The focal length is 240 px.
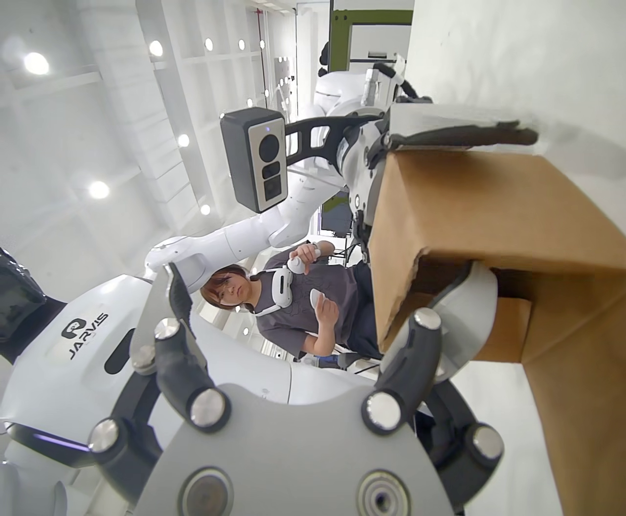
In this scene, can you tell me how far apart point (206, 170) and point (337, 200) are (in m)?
5.384

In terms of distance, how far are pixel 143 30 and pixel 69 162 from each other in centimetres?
287.0

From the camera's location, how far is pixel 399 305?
9.6cm

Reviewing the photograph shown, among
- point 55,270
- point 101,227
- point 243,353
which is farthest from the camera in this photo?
point 101,227

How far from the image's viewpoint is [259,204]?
0.183 m

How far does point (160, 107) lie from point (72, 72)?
1413mm

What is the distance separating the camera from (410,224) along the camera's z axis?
0.292 feet

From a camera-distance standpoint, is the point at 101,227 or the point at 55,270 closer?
the point at 55,270

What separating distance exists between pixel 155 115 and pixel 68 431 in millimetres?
5583

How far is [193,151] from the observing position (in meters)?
5.255

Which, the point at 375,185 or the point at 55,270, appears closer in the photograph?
the point at 375,185

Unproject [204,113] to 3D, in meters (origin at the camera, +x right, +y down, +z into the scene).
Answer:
(-2.369, -3.216, 5.356)

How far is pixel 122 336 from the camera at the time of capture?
0.337 metres

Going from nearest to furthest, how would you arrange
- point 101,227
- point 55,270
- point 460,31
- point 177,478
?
point 177,478
point 460,31
point 55,270
point 101,227

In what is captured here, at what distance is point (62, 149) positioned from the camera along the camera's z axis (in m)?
3.301

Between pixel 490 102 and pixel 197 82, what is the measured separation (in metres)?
6.600

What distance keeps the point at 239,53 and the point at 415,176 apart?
26.037 ft

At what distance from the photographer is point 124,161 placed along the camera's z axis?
164.50 inches

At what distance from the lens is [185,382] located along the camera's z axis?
2.52 inches

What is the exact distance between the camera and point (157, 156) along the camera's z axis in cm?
446.0

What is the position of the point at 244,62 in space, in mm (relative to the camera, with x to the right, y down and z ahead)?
(-1665, -5137, 6143)

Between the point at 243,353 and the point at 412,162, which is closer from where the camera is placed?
the point at 412,162

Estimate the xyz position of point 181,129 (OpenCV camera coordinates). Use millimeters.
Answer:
(-2714, -2642, 4991)
